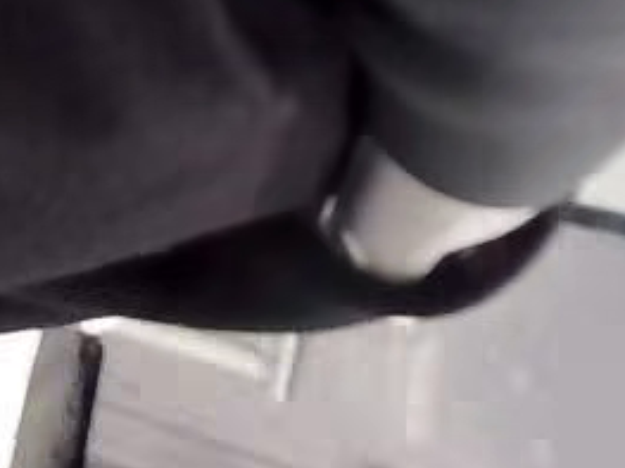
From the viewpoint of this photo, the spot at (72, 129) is 0.052 m away.
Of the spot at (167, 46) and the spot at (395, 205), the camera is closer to the spot at (167, 46).
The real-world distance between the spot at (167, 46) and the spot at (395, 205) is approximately 0.030 m.
